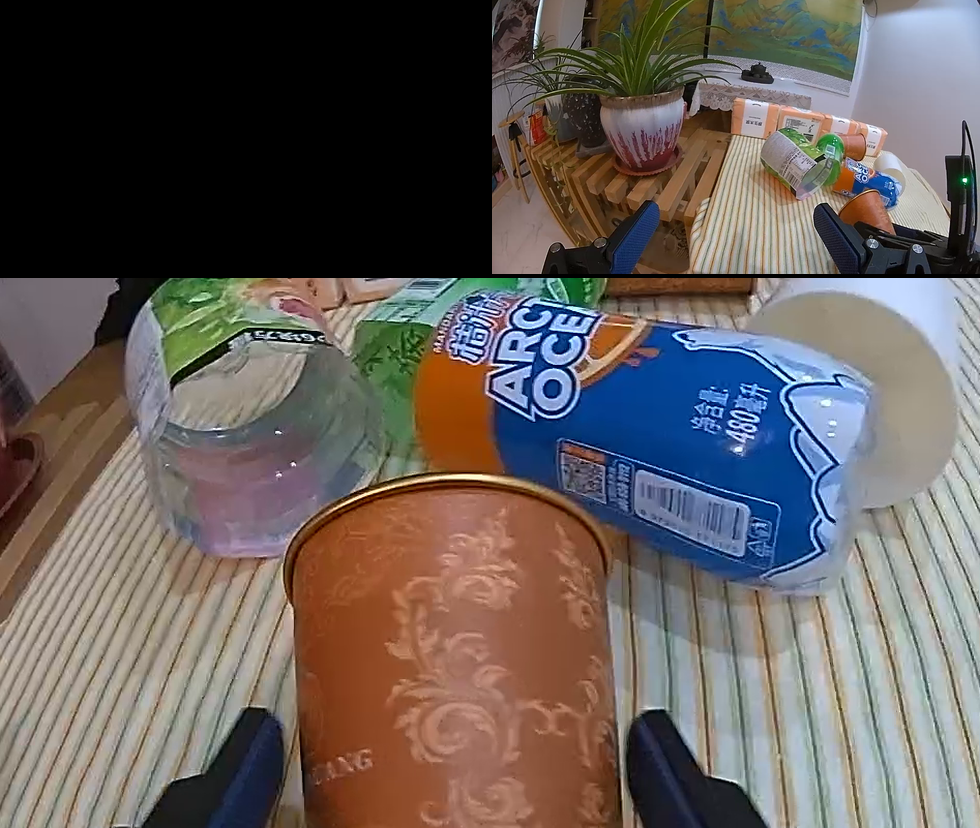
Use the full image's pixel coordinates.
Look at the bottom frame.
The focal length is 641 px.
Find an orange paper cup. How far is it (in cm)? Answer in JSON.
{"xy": [460, 723], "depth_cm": 9.5}
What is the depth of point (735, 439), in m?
0.129
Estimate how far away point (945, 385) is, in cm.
12.9
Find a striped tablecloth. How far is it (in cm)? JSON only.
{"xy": [966, 715], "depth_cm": 12.2}
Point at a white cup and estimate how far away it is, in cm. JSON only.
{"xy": [874, 351], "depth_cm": 13.6}
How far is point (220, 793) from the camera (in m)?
0.087
